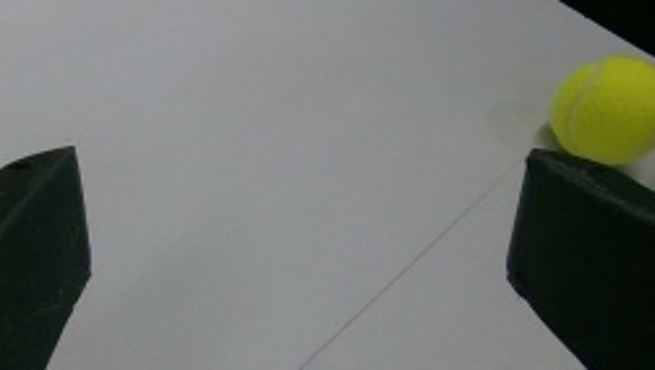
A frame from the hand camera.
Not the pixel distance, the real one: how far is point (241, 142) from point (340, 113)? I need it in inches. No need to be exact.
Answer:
3
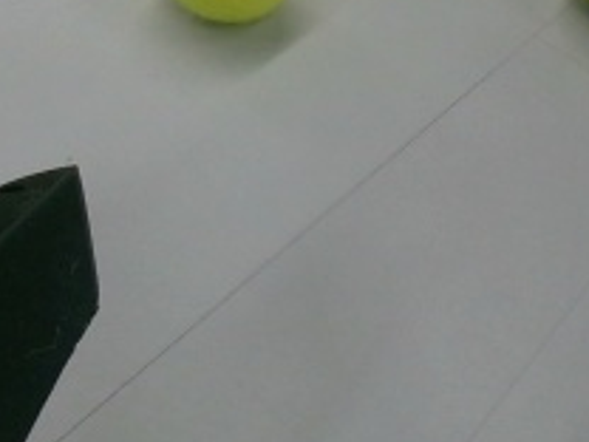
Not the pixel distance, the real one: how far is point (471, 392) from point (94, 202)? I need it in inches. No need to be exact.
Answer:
6
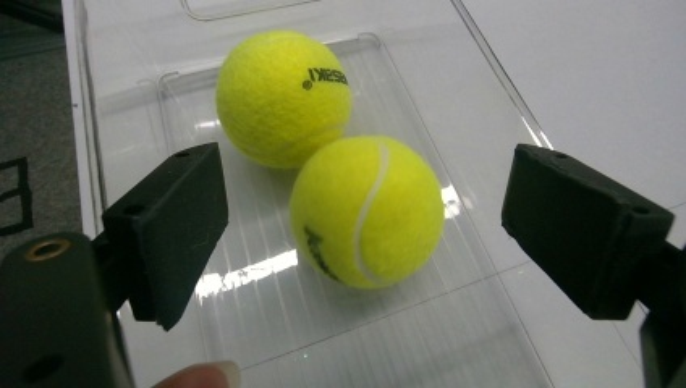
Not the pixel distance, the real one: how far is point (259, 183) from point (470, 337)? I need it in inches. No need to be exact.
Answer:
5
